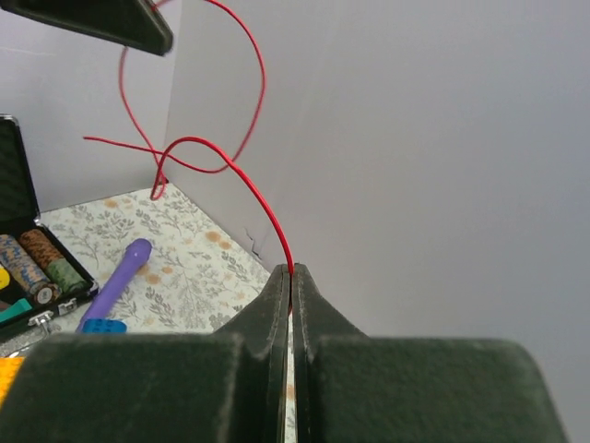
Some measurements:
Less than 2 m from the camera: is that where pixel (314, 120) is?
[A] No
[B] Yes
B

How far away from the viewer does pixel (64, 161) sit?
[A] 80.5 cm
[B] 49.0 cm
A

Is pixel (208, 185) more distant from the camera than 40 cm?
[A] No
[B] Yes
B

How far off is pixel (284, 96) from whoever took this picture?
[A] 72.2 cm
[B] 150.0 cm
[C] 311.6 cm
A

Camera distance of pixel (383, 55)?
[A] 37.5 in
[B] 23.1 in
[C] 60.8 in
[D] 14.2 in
B

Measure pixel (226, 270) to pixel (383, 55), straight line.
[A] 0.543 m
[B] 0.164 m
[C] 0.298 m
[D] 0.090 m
A

